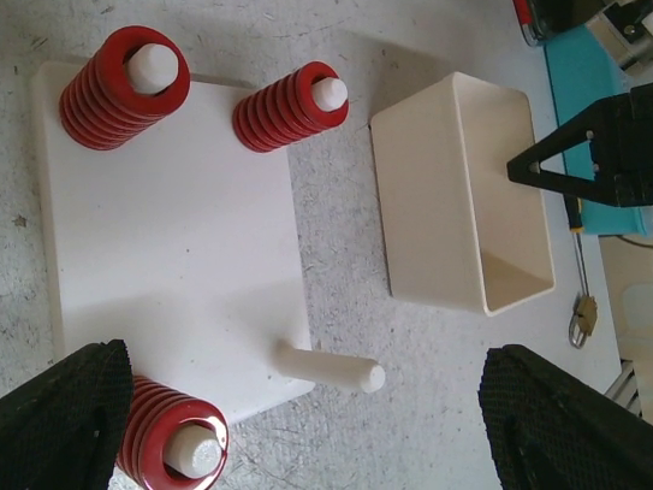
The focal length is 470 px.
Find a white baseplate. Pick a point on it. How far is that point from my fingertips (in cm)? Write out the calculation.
Where the fingertips would meet: at (311, 371), depth: about 9.5 cm
White baseplate: at (171, 236), depth: about 20.8 cm
Forward = object depth - fingertip depth = 20.8 - 9.5 = 11.3 cm
Right of the fingertips: about -6.1 cm
Down from the fingertips: about -2.0 cm
Distance = sqrt(forward^2 + right^2 + down^2) = sqrt(11.3^2 + (-6.1)^2 + (-2.0)^2) = 13.0 cm
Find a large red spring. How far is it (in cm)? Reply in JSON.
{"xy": [162, 412], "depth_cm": 14.2}
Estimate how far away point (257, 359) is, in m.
0.229
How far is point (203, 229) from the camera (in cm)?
21.9
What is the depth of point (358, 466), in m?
0.280
